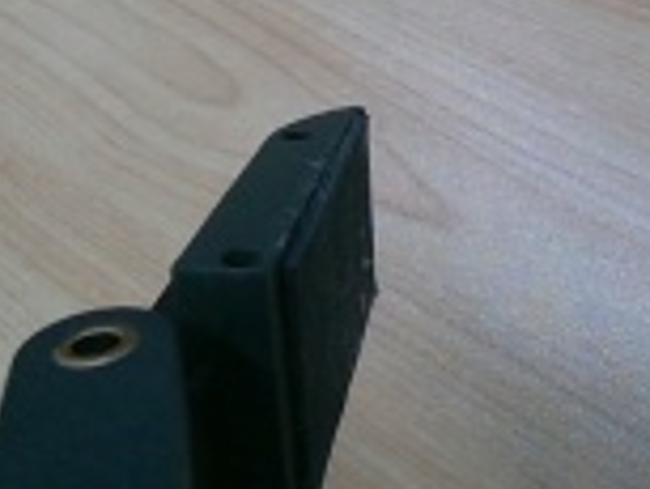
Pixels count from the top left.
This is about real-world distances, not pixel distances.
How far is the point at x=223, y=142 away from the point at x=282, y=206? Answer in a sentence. Taking depth into account, the point at x=223, y=142 and the point at x=282, y=206 are 85 mm apart.
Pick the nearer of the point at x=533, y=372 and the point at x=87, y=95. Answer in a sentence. Comparing the point at x=533, y=372 with the point at x=87, y=95, the nearer to the camera is the point at x=533, y=372.
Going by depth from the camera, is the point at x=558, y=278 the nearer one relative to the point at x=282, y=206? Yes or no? No
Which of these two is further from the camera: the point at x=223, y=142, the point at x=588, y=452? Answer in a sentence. Seen from the camera, of the point at x=223, y=142 and the point at x=588, y=452 the further one is the point at x=223, y=142.
